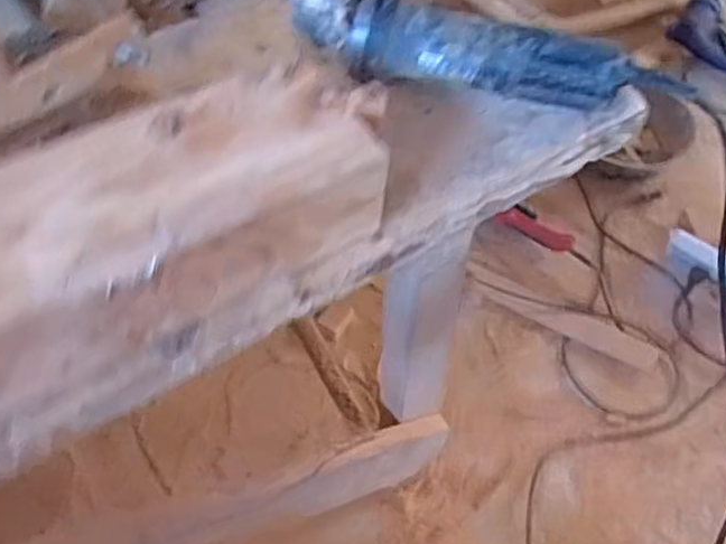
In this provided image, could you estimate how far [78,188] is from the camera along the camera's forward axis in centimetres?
43.4

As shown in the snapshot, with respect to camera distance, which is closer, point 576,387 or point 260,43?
point 260,43

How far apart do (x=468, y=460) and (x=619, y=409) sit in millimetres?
274

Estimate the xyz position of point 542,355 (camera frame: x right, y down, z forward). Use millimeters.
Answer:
(304, 140, 1265)

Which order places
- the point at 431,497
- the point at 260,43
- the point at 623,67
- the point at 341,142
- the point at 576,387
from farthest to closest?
the point at 576,387 → the point at 431,497 → the point at 260,43 → the point at 623,67 → the point at 341,142

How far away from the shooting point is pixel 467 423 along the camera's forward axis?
3.868 feet

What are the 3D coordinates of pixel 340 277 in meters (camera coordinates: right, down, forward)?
(-0.016, 0.003, 0.524)

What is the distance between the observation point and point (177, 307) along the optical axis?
45.8 centimetres

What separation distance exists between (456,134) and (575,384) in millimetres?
771

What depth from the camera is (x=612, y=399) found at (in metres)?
1.238

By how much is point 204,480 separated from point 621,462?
0.644 metres

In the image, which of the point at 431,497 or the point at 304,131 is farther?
the point at 431,497

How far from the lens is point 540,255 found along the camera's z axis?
4.494 feet

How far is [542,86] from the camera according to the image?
58.4 cm

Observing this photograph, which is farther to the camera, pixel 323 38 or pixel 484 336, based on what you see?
pixel 484 336

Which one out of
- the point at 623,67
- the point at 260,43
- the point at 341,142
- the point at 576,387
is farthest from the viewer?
the point at 576,387

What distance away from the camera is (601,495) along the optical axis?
1153mm

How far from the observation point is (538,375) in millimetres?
1243

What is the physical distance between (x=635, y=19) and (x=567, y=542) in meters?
1.180

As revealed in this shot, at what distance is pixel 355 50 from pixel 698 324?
3.217 feet

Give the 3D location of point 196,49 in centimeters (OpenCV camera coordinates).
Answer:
(-14.8, -19.8, 64.6)

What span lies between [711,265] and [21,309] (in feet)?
4.041

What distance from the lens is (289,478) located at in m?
0.732
